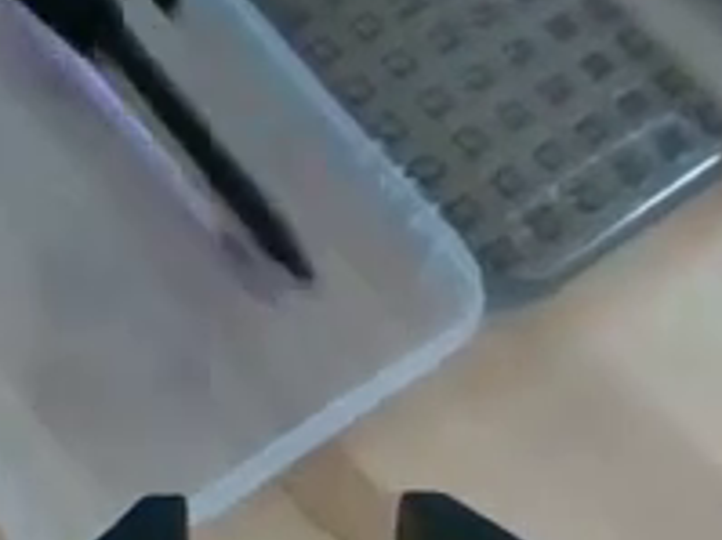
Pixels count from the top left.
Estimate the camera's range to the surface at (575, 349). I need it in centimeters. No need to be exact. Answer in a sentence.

In camera coordinates, the surface at (575, 349) has a depth of 34 centimetres.

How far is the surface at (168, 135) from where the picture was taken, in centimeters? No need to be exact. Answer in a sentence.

Measured from the camera, the surface at (168, 135) is 35 centimetres away.

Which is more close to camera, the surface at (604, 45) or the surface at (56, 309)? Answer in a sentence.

Comparing how far the surface at (604, 45) and the surface at (56, 309) are from the camera, the nearer is the surface at (56, 309).

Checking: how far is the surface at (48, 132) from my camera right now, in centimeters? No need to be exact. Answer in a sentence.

Measured from the camera, the surface at (48, 132) is 35 centimetres away.

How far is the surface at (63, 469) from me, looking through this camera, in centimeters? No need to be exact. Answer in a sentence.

The surface at (63, 469) lies at roughly 30 centimetres from the camera.

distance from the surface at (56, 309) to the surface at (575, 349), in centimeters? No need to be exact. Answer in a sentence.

The real-world distance between the surface at (56, 309) and the surface at (575, 349) is approximately 14 centimetres.

